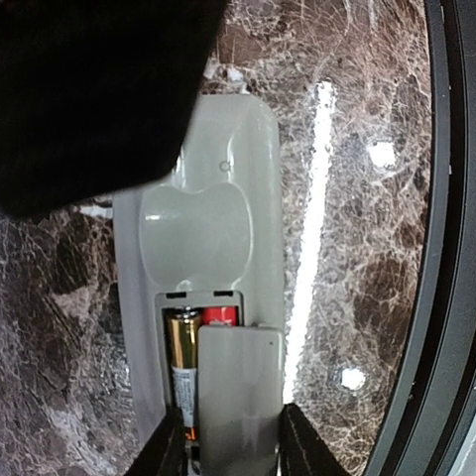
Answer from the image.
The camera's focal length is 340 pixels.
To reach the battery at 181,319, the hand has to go left.
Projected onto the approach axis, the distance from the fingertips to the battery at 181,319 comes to 0.009 m.
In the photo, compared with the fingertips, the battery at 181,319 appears higher.
